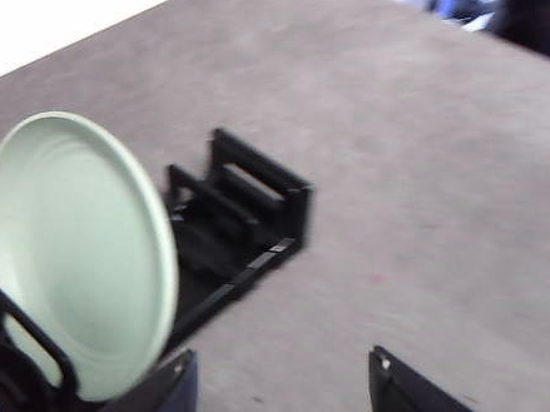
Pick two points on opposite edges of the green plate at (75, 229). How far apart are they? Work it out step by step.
Real size ≈ 18.8 cm
Edges: (3, 141), (161, 348)
Size in the image = sqrt((161 - 3)^2 + (348 - 141)^2) = 260 px
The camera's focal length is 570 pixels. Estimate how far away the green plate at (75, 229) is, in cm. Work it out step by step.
Distance from the camera = focal length * real size / size in the image = 570 * 18.8 / 260 = 41.2 cm
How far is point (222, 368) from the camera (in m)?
0.454
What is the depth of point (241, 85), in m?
0.712
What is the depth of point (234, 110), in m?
0.678
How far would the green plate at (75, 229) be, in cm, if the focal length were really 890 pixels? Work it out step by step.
Distance from the camera = focal length * real size / size in the image = 890 * 18.8 / 260 = 64.4 cm
